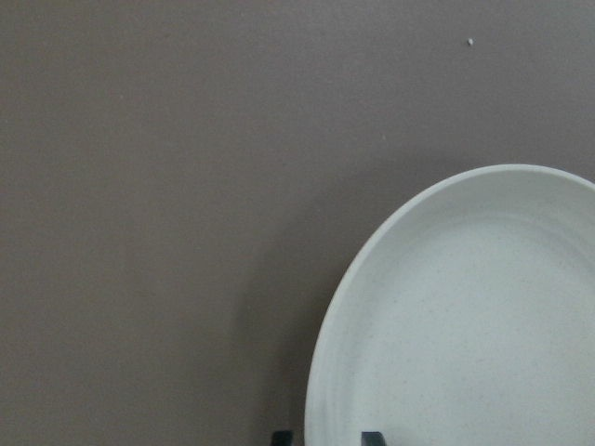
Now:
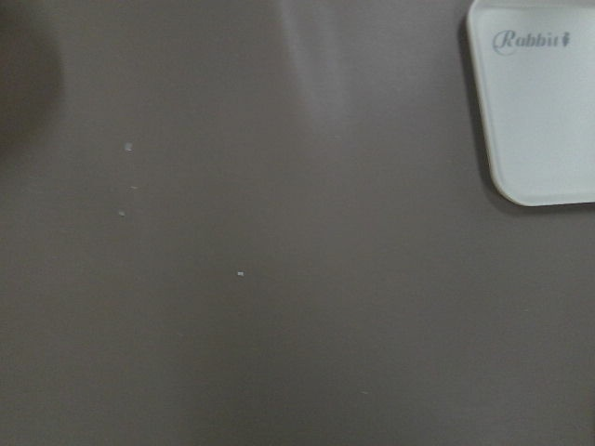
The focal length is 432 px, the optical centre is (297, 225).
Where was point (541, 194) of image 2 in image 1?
out of view
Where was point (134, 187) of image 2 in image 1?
out of view
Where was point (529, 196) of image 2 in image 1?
out of view
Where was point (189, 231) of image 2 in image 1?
out of view
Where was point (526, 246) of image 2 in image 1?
out of view
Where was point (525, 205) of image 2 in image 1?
out of view
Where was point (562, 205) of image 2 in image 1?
out of view
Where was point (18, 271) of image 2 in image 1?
out of view
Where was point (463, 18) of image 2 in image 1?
out of view
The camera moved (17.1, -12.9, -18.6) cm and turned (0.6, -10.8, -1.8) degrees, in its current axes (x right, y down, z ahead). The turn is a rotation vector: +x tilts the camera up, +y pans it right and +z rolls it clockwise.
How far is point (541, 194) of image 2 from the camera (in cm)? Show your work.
Match in image 1: out of view, so can't triangulate
Depth ≈ 41.6 cm
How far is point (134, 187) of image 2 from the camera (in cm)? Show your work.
Match in image 1: out of view, so can't triangulate
Depth ≈ 38.3 cm
